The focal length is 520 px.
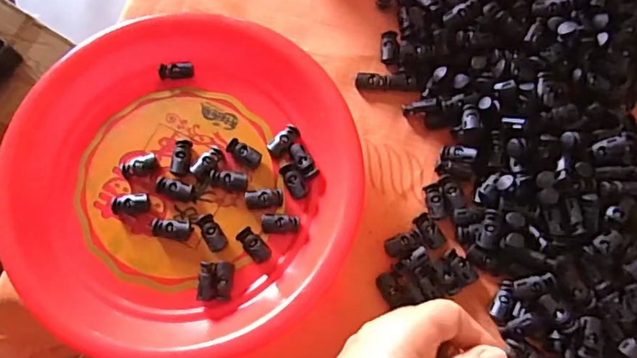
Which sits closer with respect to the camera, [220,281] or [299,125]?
[220,281]

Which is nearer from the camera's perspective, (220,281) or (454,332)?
(454,332)

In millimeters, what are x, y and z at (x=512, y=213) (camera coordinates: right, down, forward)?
(133, 24, 374)

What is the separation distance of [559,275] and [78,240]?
33.9 cm

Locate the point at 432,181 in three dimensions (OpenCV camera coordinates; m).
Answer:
(0.085, 0.002, 0.405)

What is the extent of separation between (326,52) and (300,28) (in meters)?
0.033

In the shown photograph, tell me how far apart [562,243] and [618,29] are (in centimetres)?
17.3

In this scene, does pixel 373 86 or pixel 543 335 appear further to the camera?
pixel 373 86

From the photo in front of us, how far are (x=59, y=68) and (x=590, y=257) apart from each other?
1.332 feet

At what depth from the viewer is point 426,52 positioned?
42.1cm

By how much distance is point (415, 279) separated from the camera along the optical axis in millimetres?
374

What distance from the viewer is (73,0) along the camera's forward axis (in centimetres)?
124.3

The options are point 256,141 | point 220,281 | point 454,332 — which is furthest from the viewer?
point 256,141

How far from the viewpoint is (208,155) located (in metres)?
0.381

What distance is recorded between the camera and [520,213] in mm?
374

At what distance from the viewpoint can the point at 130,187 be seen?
37.9 centimetres

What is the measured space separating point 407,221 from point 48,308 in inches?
10.18

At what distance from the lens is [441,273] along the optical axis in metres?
0.375

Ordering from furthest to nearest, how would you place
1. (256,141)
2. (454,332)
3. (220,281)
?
1. (256,141)
2. (220,281)
3. (454,332)

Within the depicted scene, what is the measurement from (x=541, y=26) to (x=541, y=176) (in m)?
0.113

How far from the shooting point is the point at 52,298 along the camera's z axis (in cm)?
33.4

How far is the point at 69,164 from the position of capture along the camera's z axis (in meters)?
0.387

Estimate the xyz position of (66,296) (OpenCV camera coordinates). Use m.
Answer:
(-0.172, 0.080, 0.339)
